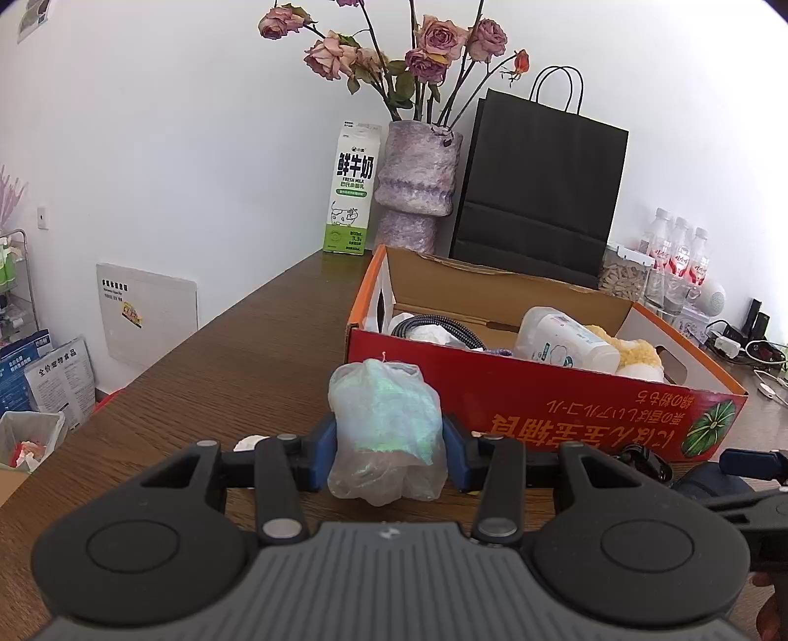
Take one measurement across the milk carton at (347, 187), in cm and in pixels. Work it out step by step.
Physical size ≈ 6.9 cm
Edge pixels: (331, 185), (372, 191)
Apparent size = √((372 − 331)² + (191 − 185)²) = 41 px
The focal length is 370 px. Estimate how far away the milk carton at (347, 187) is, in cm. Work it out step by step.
Distance from the camera = focal length × physical size / apparent size = 370 × 6.9 / 41 = 62.3 cm
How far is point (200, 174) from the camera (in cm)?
70.7
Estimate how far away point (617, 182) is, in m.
0.483
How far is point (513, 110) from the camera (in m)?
0.494
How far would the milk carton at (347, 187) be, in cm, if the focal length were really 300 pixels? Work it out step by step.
Distance from the camera = focal length × physical size / apparent size = 300 × 6.9 / 41 = 50.5 cm
